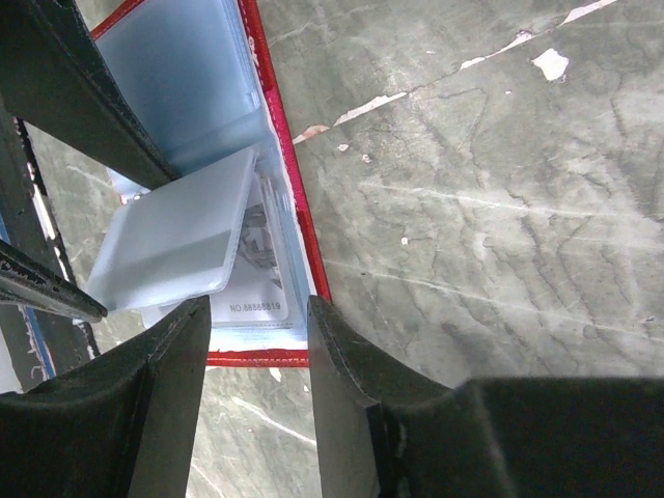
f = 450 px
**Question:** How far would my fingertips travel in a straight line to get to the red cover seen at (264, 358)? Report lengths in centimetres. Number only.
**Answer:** 4.9

